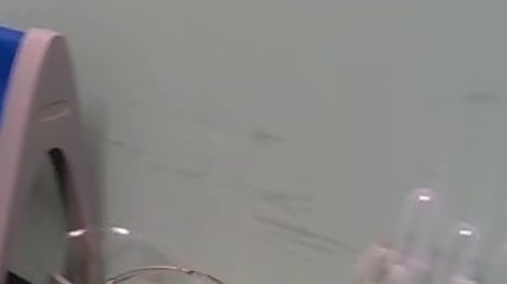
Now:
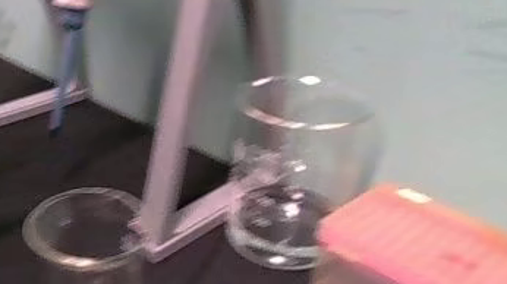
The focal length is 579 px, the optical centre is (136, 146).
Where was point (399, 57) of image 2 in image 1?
[199, 214]
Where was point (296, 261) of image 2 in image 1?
out of view
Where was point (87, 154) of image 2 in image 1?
out of view
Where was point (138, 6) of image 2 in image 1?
out of view
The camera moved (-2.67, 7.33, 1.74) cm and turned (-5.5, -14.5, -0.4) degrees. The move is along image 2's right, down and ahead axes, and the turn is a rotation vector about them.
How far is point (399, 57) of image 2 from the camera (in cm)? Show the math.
Same point in image 1: (199, 214)
Lens distortion: small
With the camera's turn undone = (199, 214) rotated by (5.5, 14.5, 0.4) degrees = (354, 161)
Shift in y = 161 - 57 = 104 px
Pixels from centre = 161 - 146 = 15 px
Depth = (focal length * move down - pixels from centre * move ahead) / shift = (579 * 7.33 - 15 * 1.74) / 104 = (4244.07 - 26.1) / 104 = 4217.97 / 104 = 40.6 cm
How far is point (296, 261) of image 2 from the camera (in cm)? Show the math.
Same point in image 1: out of view, so can't triangulate
Estimated depth ~ 41.0 cm
